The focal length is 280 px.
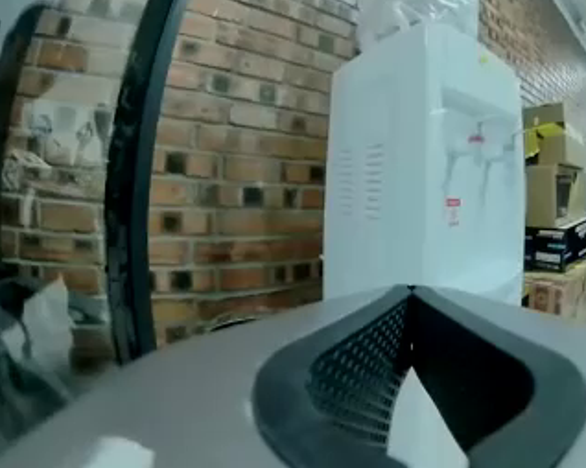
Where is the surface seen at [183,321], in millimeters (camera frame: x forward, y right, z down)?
(655, -242, 192)

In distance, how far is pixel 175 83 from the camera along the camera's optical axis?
560 millimetres

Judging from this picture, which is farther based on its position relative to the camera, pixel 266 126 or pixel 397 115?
pixel 266 126

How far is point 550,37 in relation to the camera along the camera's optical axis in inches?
46.14

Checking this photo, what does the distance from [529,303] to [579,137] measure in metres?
0.721

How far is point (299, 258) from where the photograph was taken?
72.3 cm

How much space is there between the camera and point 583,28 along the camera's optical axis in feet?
4.821

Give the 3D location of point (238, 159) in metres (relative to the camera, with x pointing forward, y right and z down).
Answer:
(0.635, -0.125, -0.159)

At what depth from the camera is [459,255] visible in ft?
1.266

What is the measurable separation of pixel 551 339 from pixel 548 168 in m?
0.982

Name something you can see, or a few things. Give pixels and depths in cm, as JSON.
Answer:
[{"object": "dispenser", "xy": [419, 188], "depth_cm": 32.1}]

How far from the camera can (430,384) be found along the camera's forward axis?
101 millimetres

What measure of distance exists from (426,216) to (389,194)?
0.075 metres

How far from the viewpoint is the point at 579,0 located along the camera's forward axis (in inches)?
49.67

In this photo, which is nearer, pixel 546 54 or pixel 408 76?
pixel 408 76

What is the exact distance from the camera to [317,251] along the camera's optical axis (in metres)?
0.736

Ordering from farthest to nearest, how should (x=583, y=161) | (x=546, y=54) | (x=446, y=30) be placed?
1. (x=546, y=54)
2. (x=583, y=161)
3. (x=446, y=30)

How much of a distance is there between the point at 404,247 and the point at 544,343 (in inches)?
12.42
